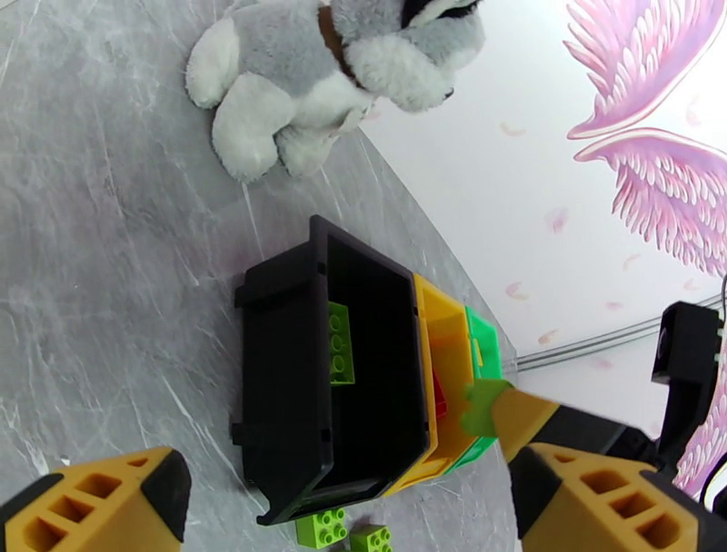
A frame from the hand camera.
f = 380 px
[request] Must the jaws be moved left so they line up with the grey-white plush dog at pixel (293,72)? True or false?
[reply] true
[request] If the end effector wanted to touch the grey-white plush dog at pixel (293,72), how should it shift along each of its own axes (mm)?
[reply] 40mm to the left, 107mm up, 203mm forward
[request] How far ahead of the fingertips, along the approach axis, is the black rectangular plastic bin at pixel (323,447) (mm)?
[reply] about 60mm
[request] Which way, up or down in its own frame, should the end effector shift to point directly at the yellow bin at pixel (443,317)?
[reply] down
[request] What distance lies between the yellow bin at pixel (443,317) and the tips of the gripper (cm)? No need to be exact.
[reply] about 32cm
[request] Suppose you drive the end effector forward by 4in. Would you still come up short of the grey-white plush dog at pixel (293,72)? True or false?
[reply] true
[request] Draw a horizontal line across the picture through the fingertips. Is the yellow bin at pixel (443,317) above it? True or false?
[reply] true
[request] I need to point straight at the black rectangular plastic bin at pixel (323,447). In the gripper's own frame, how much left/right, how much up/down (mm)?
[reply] 16mm to the left, 66mm down
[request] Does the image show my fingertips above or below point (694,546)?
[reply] above
